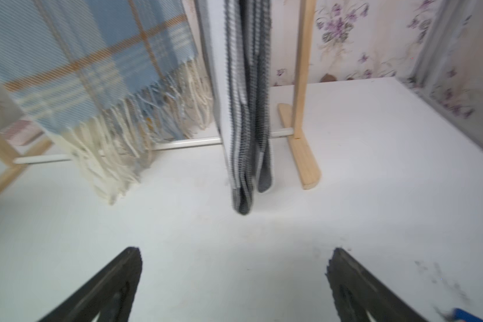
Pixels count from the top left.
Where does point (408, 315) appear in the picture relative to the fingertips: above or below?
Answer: Below.
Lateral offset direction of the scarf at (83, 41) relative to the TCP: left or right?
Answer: Left.
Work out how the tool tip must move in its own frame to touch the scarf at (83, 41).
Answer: 18.7 cm left; 8.9 cm up; 21.1 cm forward.
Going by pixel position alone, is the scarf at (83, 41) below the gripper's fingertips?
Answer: No.
